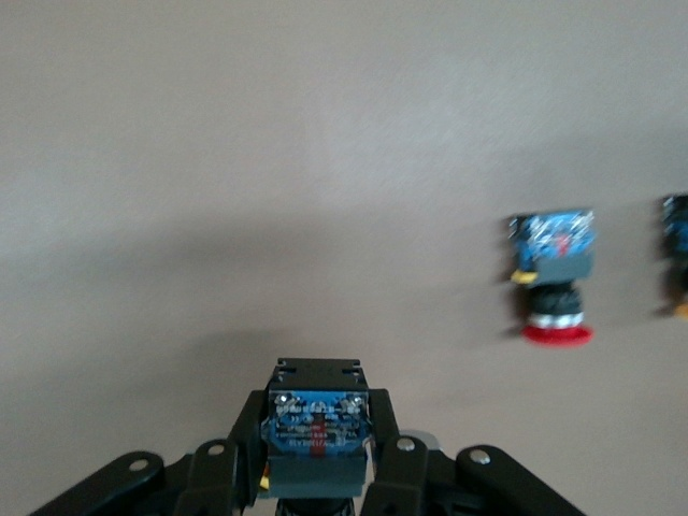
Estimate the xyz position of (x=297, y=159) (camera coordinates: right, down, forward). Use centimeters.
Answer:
(-2.8, -5.7, 23.8)

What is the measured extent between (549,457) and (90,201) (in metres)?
0.33

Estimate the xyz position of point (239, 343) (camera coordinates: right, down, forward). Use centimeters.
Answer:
(-6.6, 5.1, 25.5)

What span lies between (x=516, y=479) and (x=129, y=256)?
0.23 meters

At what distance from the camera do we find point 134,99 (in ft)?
0.75

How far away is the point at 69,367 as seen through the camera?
0.828 ft

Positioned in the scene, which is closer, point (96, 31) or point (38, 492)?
point (96, 31)

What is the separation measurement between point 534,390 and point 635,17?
0.753 ft

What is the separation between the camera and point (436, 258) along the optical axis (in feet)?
0.83

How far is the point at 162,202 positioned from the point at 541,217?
0.21m

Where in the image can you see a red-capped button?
(554, 285)

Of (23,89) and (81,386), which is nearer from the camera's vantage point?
(23,89)

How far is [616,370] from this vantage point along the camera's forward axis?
10.67 inches

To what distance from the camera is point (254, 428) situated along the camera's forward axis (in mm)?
131

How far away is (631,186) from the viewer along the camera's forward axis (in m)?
0.25

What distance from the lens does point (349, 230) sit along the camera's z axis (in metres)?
0.25

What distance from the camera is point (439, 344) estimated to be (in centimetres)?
26.1
